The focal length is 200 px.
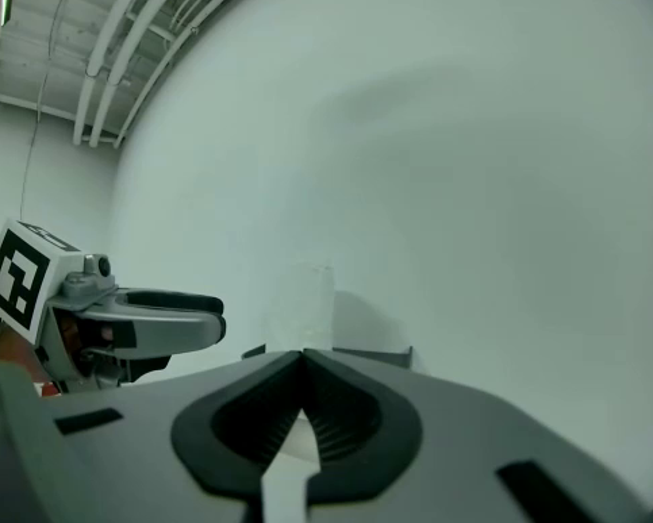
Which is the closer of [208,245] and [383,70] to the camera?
[383,70]

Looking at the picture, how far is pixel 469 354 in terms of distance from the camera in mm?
179

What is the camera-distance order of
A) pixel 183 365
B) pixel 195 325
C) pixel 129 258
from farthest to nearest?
pixel 129 258, pixel 183 365, pixel 195 325

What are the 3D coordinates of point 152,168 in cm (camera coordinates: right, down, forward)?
(-68.8, -37.0, 59.3)

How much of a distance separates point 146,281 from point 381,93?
2.676ft

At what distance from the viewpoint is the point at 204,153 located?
396 mm

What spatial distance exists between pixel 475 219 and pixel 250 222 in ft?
0.997

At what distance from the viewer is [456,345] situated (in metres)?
0.186

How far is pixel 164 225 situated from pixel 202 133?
0.286 m

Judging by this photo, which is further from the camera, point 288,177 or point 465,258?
point 288,177

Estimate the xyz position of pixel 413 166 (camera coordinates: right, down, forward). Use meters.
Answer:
(0.098, -0.104, 0.208)

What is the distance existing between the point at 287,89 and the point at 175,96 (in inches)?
30.17

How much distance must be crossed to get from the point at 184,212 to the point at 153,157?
50.7 cm

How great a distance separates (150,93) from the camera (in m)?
0.875

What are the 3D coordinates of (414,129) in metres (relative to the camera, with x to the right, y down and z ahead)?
(0.107, -0.153, 0.206)

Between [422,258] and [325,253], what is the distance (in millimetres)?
112

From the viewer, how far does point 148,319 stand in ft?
0.322

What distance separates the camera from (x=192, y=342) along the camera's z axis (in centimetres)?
11.6

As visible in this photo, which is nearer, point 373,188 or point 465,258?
point 465,258

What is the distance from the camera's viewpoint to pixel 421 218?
8.07 inches

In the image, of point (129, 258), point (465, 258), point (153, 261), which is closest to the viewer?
point (465, 258)

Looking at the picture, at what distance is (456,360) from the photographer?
184mm

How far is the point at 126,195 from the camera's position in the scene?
0.798 meters
